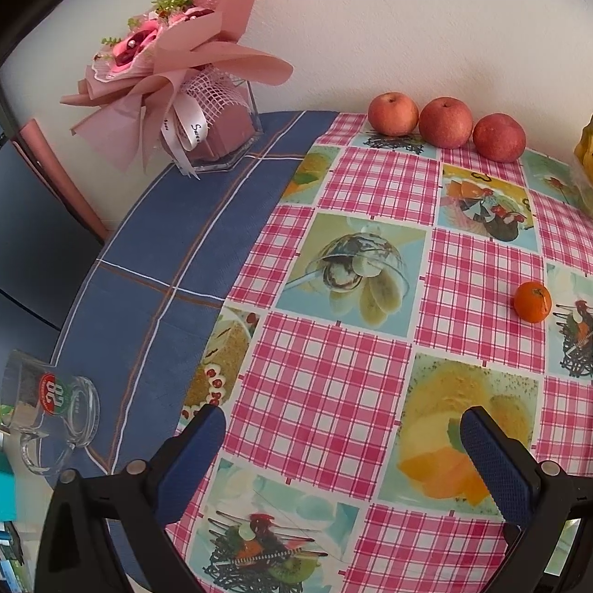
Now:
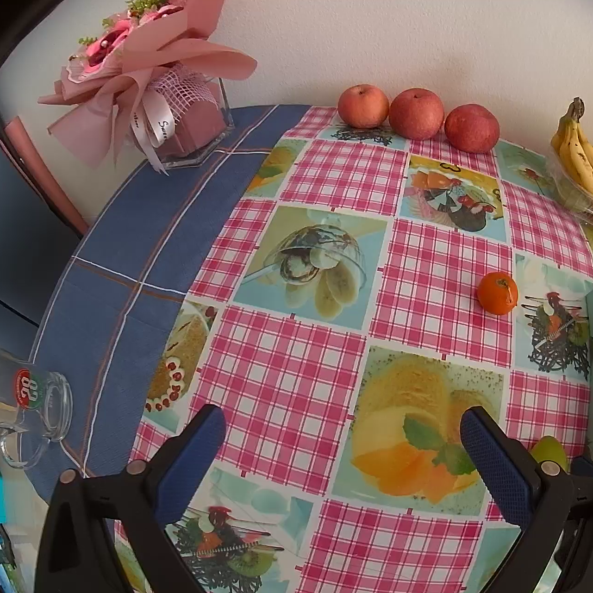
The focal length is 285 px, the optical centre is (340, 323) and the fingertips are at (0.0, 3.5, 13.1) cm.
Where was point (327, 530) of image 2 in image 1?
[372, 534]
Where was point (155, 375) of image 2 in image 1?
[193, 382]
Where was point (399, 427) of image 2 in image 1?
[444, 431]
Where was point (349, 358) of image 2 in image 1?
[396, 366]
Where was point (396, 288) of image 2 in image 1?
[438, 296]
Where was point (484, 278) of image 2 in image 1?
[520, 287]
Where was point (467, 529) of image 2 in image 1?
[503, 529]
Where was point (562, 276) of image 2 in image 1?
[589, 284]
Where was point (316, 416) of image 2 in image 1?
[364, 422]
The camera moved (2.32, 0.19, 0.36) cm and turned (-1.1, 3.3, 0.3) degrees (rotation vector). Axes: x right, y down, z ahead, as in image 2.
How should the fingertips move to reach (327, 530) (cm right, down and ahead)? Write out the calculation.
In image 1: (372, 534)
Lens distortion: too large to triangulate
Depth ≈ 16.1 cm
Right of the camera ≈ -0.9 cm
Down from the camera ≈ 14.6 cm
From the fingertips = (right, down, depth) − fingertips = (-0.9, 14.6, 16.1) − (0.0, 3.5, 13.1) = (-0.9, 11.1, 3.0) cm
Would closing now pinch that exact spot? no
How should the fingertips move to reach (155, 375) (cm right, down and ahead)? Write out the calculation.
In image 1: (193, 382)
Lens distortion: too large to triangulate
Depth ≈ 21.0 cm
Right of the camera ≈ -16.3 cm
Down from the camera ≈ 4.6 cm
From the fingertips = (right, down, depth) − fingertips = (-16.3, 4.6, 21.0) − (0.0, 3.5, 13.1) = (-16.3, 1.1, 7.9) cm
Would closing now pinch that exact spot? no
